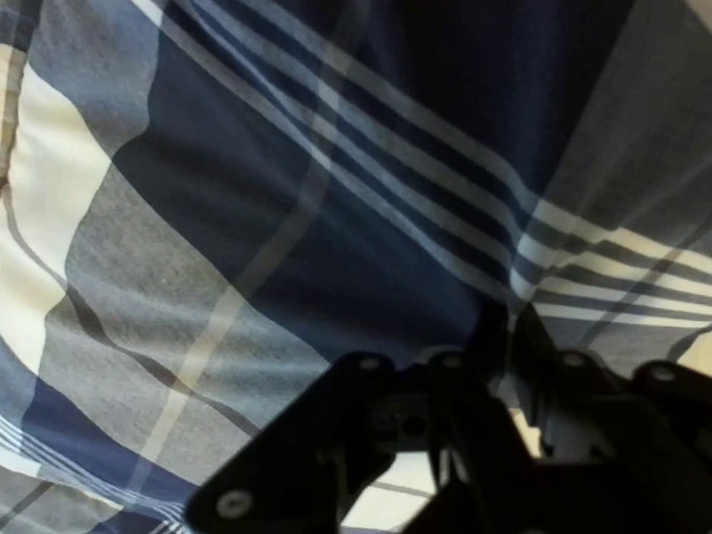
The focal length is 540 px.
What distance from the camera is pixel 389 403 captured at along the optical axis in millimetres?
112

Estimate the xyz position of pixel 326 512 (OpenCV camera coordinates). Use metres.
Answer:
(-0.005, 0.040, 0.088)

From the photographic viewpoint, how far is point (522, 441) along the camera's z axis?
0.091m

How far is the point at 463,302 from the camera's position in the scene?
0.551 ft

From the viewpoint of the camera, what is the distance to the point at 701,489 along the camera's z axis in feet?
0.243

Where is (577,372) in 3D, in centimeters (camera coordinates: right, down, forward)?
(5.0, 2.4, 12.0)

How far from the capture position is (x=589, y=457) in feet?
0.325

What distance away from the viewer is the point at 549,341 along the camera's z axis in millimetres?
138

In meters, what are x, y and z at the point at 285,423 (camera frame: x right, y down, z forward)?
(-0.013, 0.030, 0.106)

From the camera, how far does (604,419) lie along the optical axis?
0.313 feet

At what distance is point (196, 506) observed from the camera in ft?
0.284

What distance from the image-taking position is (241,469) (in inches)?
3.73
